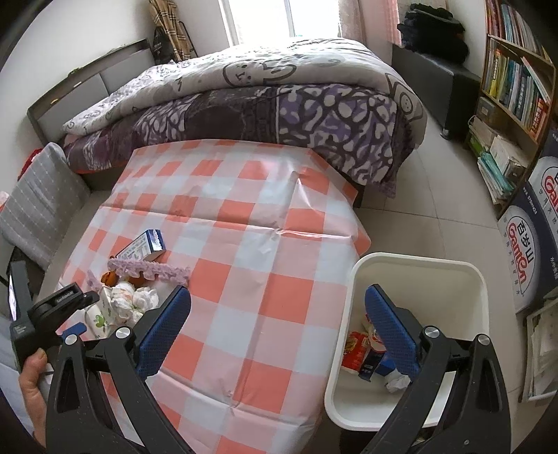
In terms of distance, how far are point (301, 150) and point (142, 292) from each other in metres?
0.40

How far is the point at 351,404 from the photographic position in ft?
1.03

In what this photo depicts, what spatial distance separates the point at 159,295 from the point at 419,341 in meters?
0.32

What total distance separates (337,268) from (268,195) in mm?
168

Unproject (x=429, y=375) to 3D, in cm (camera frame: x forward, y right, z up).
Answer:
(4.2, 4.6, -4.5)

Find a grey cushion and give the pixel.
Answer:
(38, 205)

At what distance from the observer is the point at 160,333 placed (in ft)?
0.24

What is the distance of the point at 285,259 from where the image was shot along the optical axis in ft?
0.92

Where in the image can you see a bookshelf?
[512, 91]

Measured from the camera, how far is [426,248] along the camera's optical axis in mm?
520

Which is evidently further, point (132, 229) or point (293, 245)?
point (132, 229)

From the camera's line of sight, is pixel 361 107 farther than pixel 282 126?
No

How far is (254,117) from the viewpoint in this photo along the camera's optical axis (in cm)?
45.5

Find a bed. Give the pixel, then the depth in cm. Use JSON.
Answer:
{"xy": [279, 115], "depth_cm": 44.1}

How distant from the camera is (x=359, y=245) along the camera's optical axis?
0.985 feet

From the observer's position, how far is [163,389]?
0.19 metres

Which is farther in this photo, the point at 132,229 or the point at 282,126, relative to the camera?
the point at 282,126

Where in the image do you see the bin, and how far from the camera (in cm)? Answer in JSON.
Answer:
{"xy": [418, 276], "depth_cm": 25.5}

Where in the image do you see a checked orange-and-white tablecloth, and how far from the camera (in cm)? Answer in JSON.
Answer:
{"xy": [264, 297], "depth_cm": 25.6}

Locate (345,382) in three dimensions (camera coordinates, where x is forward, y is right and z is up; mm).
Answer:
(351, 140, -322)

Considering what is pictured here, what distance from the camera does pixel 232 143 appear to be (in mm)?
476

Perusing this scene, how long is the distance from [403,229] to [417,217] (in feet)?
0.26
